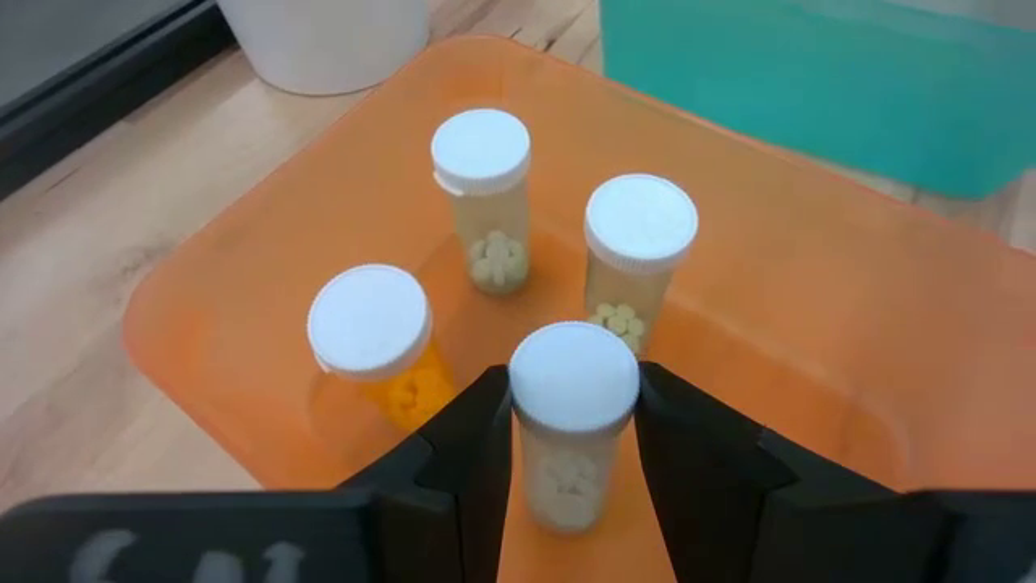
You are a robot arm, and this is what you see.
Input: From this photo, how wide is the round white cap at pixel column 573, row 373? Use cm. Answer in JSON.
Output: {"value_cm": 2.5}
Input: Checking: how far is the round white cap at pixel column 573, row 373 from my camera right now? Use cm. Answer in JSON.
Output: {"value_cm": 10.4}
